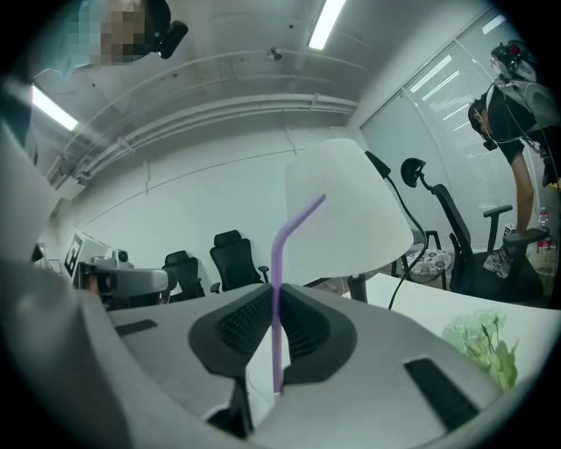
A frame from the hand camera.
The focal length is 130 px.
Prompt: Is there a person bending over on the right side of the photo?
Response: Yes, there is

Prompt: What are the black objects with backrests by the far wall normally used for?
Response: Sitting on

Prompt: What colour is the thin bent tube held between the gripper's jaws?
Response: The thin bent tube is purple.

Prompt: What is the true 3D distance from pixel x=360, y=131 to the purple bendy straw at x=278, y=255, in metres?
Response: Straight line: 3.04 m.

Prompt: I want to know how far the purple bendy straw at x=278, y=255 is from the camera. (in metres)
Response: 0.11 m, roughly.

